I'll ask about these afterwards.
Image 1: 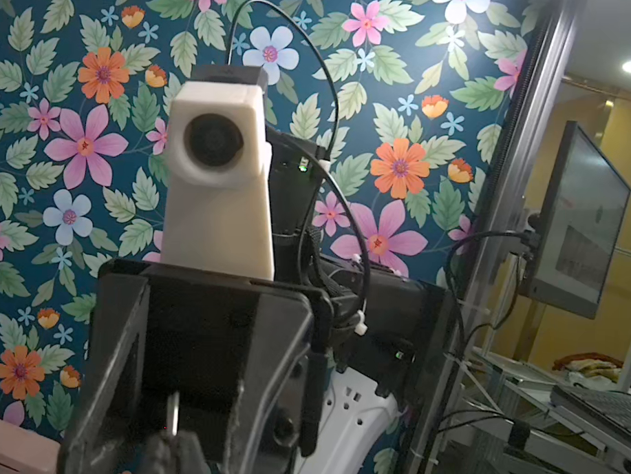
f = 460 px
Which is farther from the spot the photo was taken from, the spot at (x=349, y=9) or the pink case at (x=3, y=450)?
spot at (x=349, y=9)
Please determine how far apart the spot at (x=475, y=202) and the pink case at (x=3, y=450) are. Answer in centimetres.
79.0
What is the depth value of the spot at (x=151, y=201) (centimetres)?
73.1
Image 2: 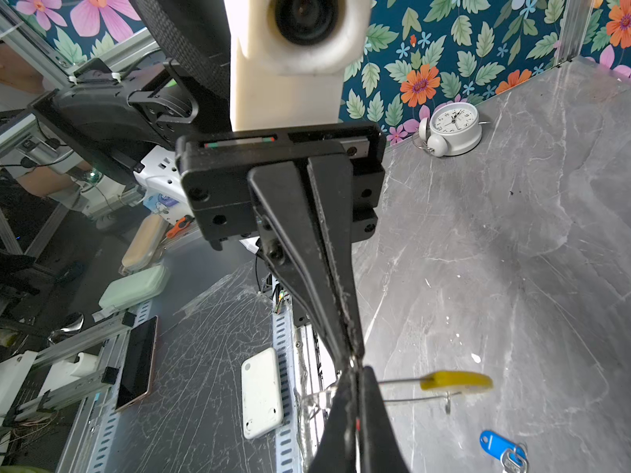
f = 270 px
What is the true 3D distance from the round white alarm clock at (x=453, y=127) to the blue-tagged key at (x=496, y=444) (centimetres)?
52.3
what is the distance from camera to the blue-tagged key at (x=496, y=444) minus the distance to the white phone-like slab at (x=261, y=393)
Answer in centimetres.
-14.9
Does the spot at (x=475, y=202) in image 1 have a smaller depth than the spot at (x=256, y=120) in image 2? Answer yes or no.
No.
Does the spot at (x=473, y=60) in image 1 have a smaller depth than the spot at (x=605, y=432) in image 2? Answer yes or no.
No.
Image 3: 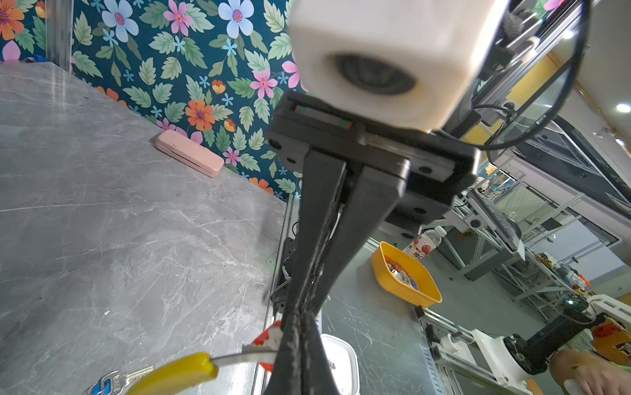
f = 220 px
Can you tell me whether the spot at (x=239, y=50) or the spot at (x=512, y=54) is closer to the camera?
spot at (x=512, y=54)
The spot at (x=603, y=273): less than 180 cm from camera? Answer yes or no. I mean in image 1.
Yes.
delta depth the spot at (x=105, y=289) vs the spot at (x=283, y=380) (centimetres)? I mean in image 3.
25.9
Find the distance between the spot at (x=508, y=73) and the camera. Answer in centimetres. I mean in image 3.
55.3
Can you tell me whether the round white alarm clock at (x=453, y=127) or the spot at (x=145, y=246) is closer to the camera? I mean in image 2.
round white alarm clock at (x=453, y=127)
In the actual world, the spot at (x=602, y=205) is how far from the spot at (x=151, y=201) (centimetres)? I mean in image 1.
66.1
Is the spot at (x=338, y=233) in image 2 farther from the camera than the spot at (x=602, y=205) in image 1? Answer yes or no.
No.
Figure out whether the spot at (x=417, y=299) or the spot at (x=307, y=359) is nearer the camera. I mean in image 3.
spot at (x=307, y=359)
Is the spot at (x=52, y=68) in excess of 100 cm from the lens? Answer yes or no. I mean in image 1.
No.
